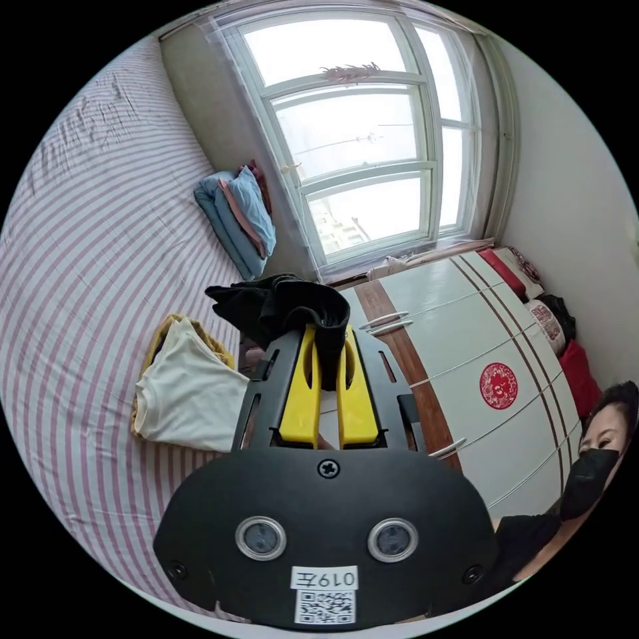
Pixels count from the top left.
Query: Pixel column 432, row 259 is how far from the camera?
(A) 8.2 ft
(B) 5.7 ft
Result: B
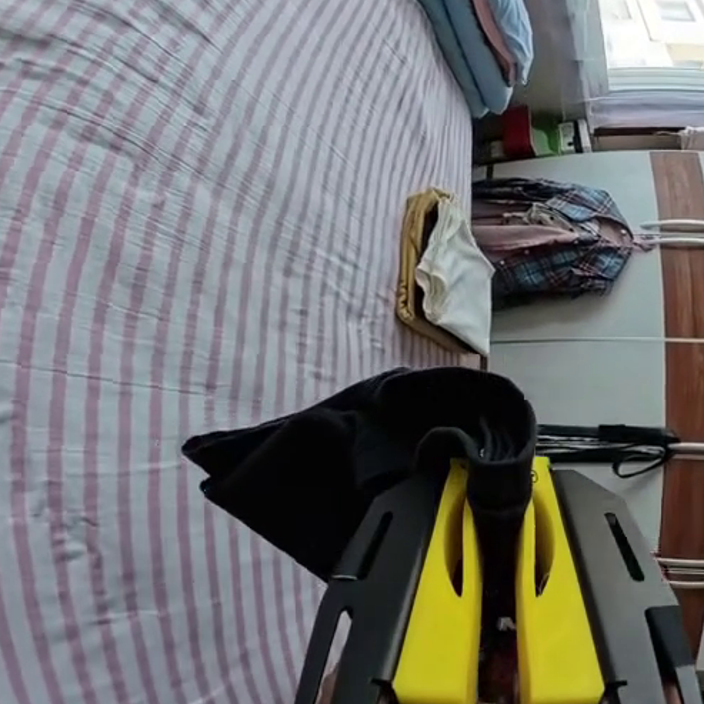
Query: Pixel column 621, row 209 is how far from the camera?
(A) 3.4 ft
(B) 5.1 ft
Result: B
